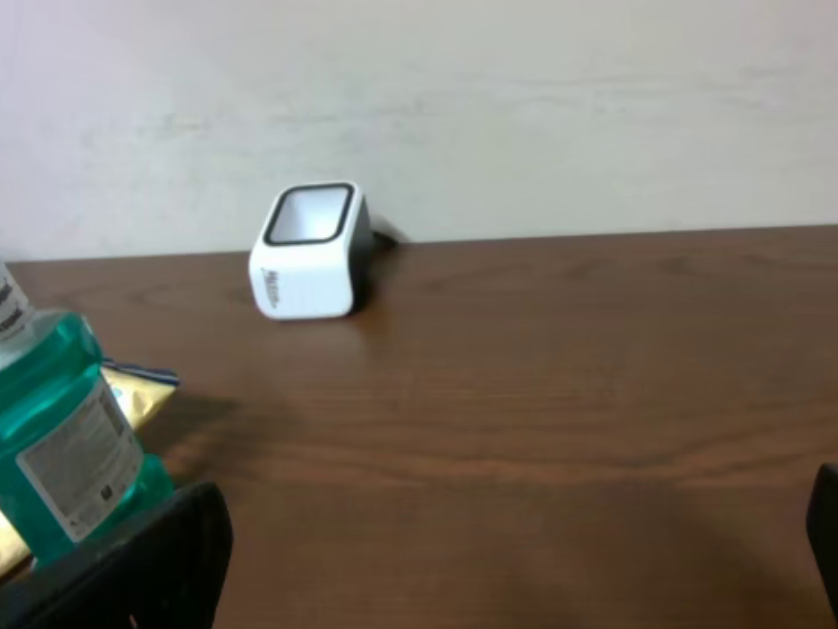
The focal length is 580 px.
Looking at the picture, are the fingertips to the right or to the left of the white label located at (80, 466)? right
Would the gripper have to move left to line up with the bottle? yep
